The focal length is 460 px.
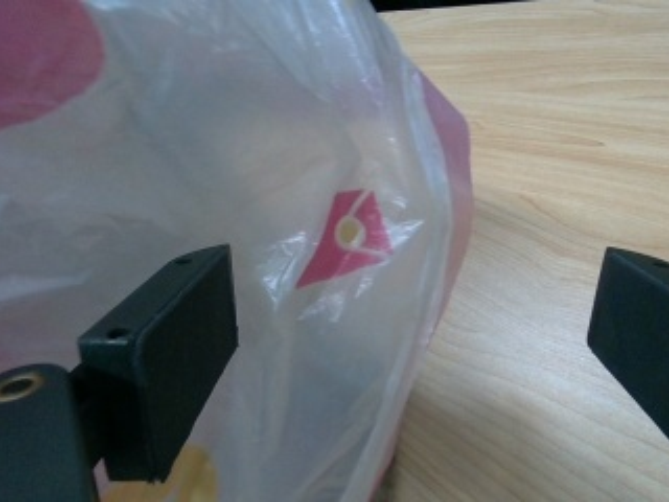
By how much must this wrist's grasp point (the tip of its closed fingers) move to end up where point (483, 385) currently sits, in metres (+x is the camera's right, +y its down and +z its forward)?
(0.055, 0.058, 0.102)

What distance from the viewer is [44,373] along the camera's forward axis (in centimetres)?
6.6

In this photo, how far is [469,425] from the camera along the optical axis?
0.671 feet

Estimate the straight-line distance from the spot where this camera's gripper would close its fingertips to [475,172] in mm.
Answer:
228

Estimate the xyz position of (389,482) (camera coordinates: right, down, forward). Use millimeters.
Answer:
(25, 105, 205)

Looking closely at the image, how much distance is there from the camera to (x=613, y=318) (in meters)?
0.09

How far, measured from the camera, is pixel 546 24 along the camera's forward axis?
404 mm

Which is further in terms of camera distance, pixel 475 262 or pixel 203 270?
pixel 475 262

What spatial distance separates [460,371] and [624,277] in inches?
5.90

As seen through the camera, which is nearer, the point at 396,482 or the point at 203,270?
the point at 203,270

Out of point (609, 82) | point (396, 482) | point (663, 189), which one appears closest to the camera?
point (396, 482)

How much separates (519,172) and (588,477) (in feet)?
0.63

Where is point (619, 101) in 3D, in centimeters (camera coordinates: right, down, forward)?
(19.5, -10.2, 29.6)

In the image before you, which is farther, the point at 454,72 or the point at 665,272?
the point at 454,72

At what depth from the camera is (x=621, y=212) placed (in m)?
0.24

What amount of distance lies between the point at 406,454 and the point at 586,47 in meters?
0.34

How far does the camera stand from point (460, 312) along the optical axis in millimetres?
246

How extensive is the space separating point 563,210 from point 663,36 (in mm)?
184

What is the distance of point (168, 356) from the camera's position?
0.07 metres

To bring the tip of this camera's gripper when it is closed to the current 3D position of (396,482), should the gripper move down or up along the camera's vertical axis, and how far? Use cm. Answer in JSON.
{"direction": "down", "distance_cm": 9.8}

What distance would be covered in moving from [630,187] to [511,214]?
67mm

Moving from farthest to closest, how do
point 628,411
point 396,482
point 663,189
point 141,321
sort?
point 663,189 → point 396,482 → point 628,411 → point 141,321

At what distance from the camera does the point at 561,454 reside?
0.18 m

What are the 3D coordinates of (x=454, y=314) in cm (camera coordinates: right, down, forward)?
(6.7, 3.5, 24.7)

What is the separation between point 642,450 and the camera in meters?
0.17

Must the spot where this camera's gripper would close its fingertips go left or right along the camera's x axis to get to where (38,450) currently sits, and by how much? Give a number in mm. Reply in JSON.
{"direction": "left", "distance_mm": 49}

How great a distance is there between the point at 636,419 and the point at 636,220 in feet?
0.36
